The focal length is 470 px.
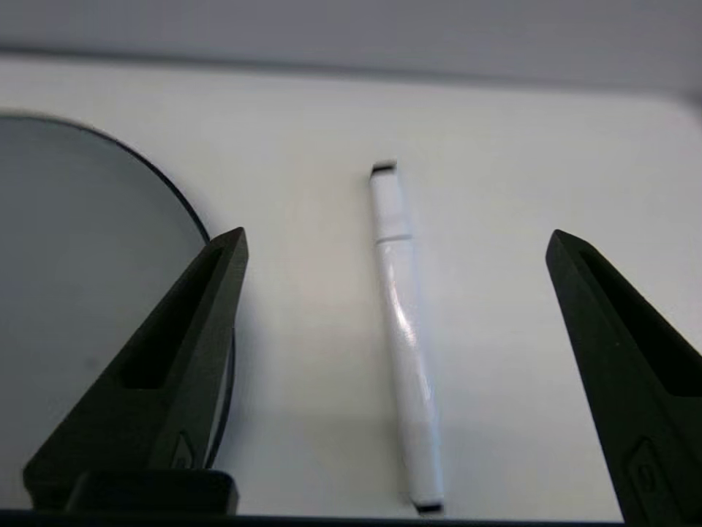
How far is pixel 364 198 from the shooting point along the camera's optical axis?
24.8cm

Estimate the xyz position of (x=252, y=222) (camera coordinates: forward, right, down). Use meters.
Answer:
(0.243, -0.051, -0.021)

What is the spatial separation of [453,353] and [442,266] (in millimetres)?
44

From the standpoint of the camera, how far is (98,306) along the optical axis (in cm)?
22.6

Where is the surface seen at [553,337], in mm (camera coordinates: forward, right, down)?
(234, 101, 37)

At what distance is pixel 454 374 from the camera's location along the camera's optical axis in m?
0.229

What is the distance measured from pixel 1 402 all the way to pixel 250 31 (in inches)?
8.35

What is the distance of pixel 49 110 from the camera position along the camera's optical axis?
253 millimetres

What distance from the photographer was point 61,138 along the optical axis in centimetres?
23.2

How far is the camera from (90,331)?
0.734 ft

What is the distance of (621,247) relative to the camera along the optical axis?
24.5 centimetres

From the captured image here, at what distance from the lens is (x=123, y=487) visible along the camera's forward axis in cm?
6.0

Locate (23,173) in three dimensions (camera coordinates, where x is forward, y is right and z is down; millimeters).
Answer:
(232, -162, -44)

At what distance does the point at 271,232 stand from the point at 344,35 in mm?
105

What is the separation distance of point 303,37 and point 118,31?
0.096m

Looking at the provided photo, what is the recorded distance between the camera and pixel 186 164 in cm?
24.9

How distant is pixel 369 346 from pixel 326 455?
55 mm

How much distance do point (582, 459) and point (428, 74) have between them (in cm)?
21.1
